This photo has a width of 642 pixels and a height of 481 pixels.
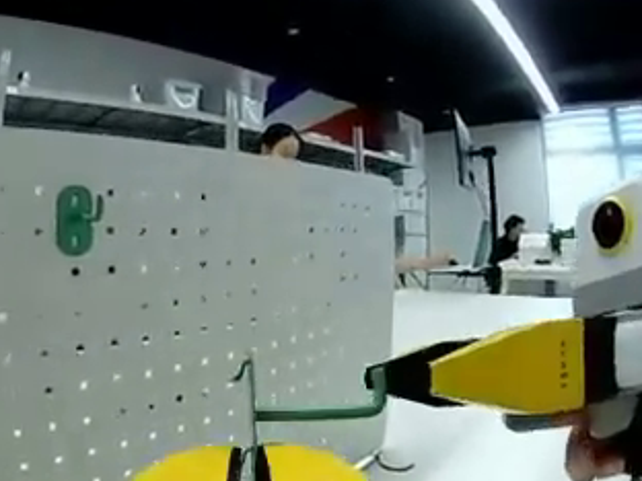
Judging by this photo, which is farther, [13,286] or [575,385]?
[13,286]

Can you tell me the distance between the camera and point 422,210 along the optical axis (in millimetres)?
4958

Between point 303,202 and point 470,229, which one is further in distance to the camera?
point 470,229

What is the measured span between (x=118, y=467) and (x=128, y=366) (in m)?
0.080

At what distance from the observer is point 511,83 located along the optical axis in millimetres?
4566

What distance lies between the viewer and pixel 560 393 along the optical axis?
0.282 feet

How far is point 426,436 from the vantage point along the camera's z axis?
23.54 inches

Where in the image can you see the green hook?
[309,414]

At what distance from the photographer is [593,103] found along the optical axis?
4.931m

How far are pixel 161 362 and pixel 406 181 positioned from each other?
15.578ft

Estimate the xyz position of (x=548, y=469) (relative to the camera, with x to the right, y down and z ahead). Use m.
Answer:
(0.314, 0.293, 0.460)

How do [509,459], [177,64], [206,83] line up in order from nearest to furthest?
1. [509,459]
2. [177,64]
3. [206,83]

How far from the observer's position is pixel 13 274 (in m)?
0.209

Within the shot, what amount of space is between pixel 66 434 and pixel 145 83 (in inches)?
124.90

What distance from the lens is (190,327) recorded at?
313mm

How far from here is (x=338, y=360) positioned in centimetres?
46.4

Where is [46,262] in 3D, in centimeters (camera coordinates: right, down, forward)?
(-16.5, 1.3, 22.6)

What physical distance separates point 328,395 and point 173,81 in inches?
104.00
